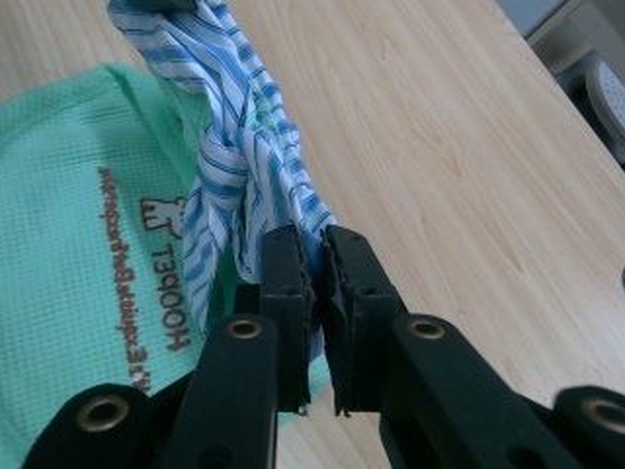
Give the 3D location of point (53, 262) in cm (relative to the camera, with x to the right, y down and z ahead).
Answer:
(-10.1, 1.1, 15.6)

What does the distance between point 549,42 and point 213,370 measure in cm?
149.3

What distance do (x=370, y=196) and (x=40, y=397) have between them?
184 millimetres

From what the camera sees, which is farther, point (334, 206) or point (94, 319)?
point (334, 206)

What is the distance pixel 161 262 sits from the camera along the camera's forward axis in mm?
173

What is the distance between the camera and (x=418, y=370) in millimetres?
64

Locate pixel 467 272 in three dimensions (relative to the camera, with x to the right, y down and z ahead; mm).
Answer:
(89, 22, 254)

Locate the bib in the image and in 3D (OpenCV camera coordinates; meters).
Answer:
(57, 264), at (-0.100, 0.012, 0.157)

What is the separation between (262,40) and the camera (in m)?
0.260

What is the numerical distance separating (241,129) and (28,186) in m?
0.112

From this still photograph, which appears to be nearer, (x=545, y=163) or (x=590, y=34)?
(x=545, y=163)

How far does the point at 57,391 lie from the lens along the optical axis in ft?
0.462

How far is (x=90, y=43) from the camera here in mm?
206

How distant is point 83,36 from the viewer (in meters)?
0.206

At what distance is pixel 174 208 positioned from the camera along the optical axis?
185 millimetres

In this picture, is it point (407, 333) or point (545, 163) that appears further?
point (545, 163)

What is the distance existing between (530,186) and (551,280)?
2.80 inches

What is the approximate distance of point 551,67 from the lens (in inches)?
59.25
